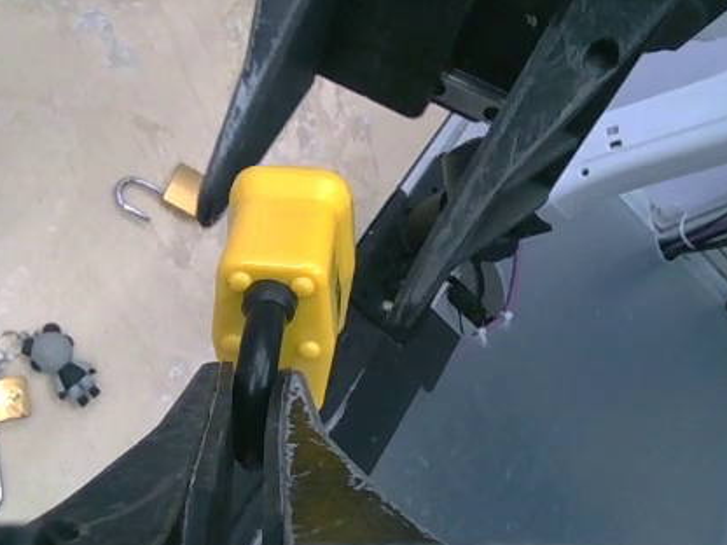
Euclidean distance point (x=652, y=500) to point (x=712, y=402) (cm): 16.0
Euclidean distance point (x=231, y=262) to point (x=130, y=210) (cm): 42.5
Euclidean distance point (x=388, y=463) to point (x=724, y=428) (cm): 45.1
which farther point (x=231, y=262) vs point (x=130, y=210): point (x=130, y=210)
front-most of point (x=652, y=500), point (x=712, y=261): point (x=652, y=500)
